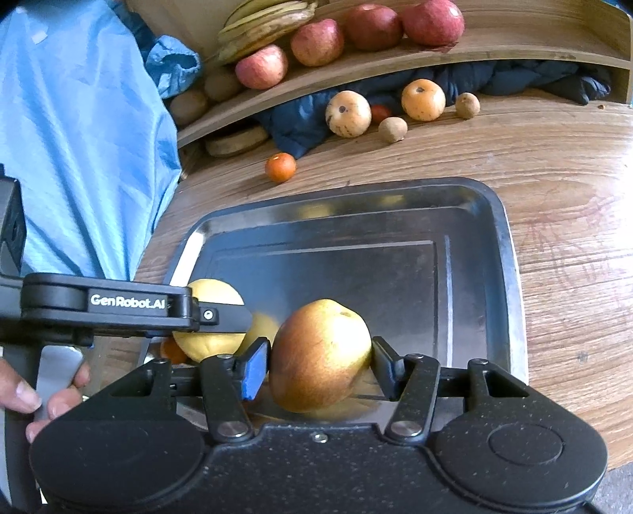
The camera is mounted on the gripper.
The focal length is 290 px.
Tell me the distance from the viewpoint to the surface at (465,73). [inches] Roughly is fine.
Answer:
Looks like 9 in.
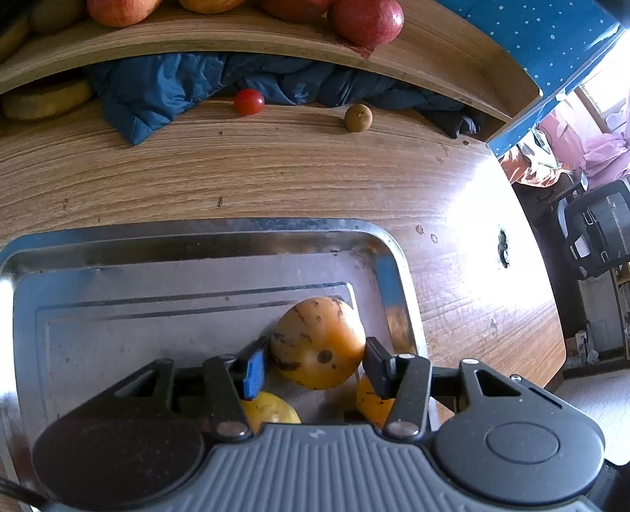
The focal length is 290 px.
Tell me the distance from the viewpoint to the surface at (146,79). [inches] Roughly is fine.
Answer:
Looks like 6 in.
